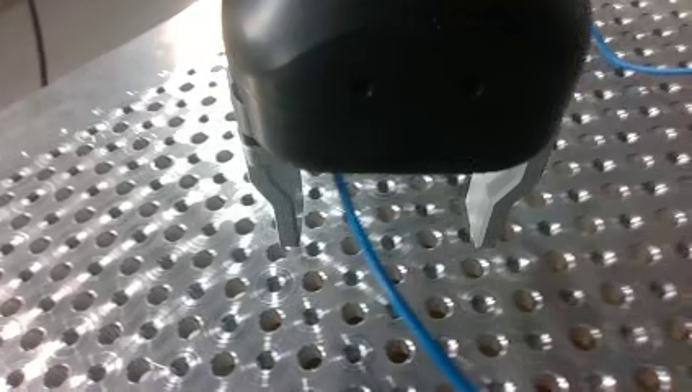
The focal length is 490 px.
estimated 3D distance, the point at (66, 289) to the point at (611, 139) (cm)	22.3
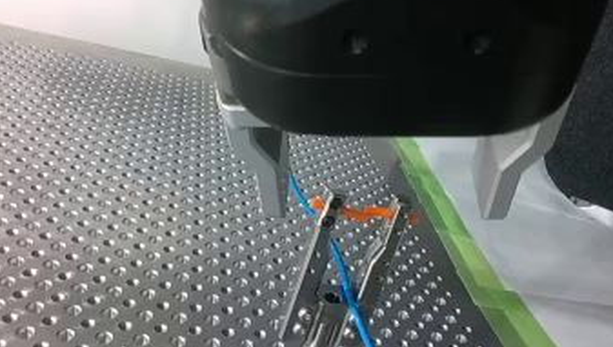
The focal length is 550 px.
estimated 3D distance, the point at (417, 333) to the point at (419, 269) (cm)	8.5
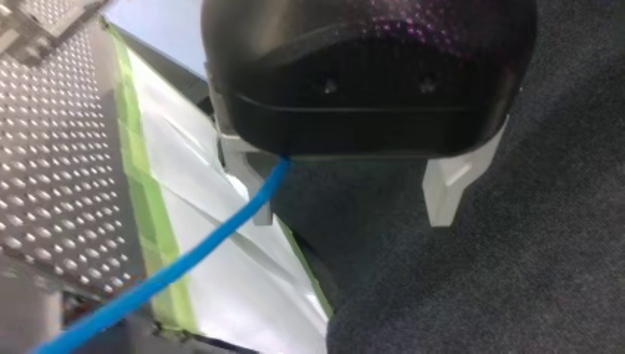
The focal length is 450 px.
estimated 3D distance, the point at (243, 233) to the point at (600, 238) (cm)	46.1
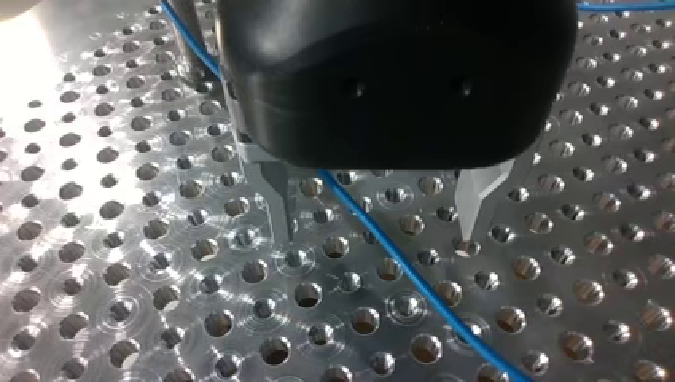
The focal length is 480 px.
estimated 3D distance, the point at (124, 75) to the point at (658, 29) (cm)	26.0
